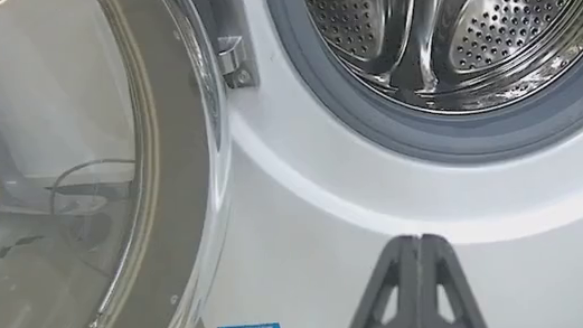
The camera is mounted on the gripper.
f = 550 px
Along the camera's viewing axis, the spot at column 384, row 199 is 53.1 cm out.
From the lens, the spot at column 284, row 133 is about 51.5 cm away.
Between the spot at column 498, row 7 and the spot at column 507, row 164, the one closer to the camera is the spot at column 507, row 164.
